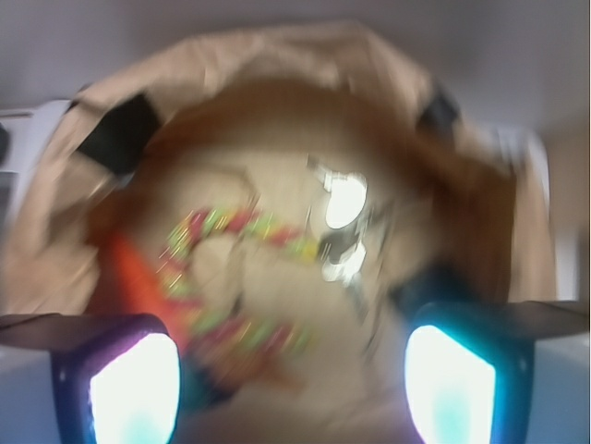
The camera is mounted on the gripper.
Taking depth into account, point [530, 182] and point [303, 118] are 13.8 cm apart.
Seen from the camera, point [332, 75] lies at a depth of 14.3 cm.
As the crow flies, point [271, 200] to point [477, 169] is 12.6 cm.
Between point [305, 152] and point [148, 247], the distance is 12.8 cm.
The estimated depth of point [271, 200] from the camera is 21.7 cm.
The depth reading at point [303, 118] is 21.0 cm.
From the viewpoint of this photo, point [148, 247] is 20.7 cm away.
